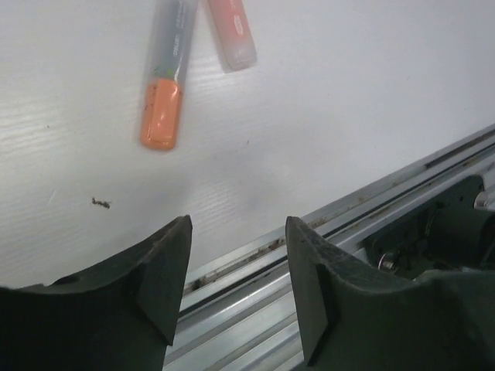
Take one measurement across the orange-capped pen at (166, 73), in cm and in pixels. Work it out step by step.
Actual size ≈ 2.0 cm
Endpoints: (154, 71), (185, 76)
Size in pixels = √((185 - 154)² + (76 - 71)²) = 31 px
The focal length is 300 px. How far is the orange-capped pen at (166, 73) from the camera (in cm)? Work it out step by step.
Depth = focal length × actual size / size in pixels = 300 × 2.0 / 31 = 19.4 cm
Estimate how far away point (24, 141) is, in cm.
17.7
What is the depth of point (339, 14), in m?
0.269
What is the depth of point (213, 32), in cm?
22.0
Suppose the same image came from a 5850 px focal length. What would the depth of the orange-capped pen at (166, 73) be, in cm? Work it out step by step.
Depth = focal length × actual size / size in pixels = 5850 × 2.0 / 31 = 377.4 cm
